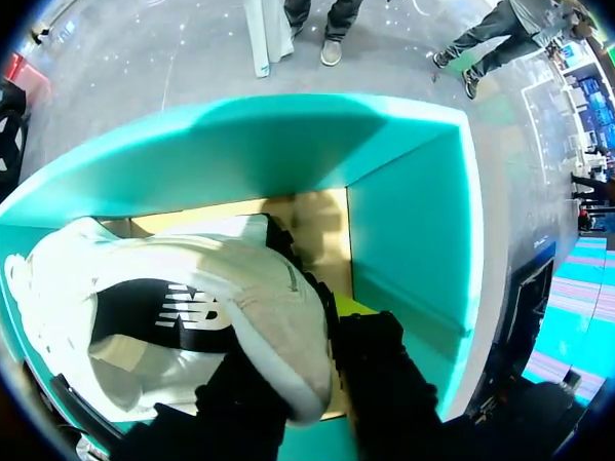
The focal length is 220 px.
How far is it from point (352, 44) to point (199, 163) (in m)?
1.440

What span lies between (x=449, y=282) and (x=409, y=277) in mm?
31

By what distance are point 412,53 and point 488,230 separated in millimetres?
1369

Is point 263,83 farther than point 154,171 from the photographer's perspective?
Yes

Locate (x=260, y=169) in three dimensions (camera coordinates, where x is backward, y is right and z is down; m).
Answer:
(-0.093, -0.021, -0.027)

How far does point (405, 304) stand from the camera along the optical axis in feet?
0.351

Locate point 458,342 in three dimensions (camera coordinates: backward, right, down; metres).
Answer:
(-0.063, 0.059, 0.046)

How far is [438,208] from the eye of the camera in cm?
7.3

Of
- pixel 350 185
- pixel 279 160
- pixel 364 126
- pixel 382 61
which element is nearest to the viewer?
pixel 364 126

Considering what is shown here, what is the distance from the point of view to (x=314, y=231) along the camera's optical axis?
185 mm

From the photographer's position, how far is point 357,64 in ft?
3.140

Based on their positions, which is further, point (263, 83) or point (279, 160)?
point (263, 83)

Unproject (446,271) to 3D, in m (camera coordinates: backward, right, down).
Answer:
(-0.072, 0.054, 0.017)

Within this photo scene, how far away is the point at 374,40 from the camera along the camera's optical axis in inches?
37.84

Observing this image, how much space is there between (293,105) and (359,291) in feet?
0.537

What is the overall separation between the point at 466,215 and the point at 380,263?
81mm

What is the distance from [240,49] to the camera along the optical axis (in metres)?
0.863

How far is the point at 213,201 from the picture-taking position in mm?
152

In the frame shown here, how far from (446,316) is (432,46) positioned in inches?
77.90

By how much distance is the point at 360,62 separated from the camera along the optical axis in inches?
37.75

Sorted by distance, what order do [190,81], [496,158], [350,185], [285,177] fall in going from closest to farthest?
[285,177] → [350,185] → [190,81] → [496,158]

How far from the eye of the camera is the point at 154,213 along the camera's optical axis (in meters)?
0.157

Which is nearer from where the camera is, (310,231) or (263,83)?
(310,231)
